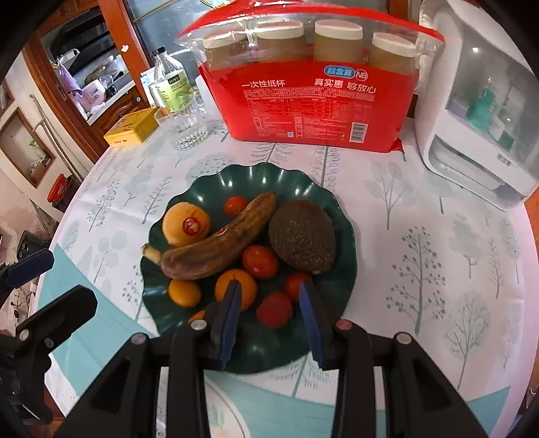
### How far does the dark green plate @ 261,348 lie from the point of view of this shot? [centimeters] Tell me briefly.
The z-distance from the camera to the dark green plate @ 261,348 is 17 centimeters.

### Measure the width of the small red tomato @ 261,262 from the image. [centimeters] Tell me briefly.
To grasp the small red tomato @ 261,262, the gripper must open about 3 centimeters.

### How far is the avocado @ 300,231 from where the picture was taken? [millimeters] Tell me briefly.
The avocado @ 300,231 has a depth from the camera of 170 millimeters.

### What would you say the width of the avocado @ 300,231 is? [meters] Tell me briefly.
The avocado @ 300,231 measures 0.06 meters across.

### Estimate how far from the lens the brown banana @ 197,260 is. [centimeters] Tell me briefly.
Relative to the camera, the brown banana @ 197,260 sits at a depth of 18 centimeters.

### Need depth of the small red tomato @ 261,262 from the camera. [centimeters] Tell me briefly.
Seen from the camera, the small red tomato @ 261,262 lies at a depth of 19 centimeters.

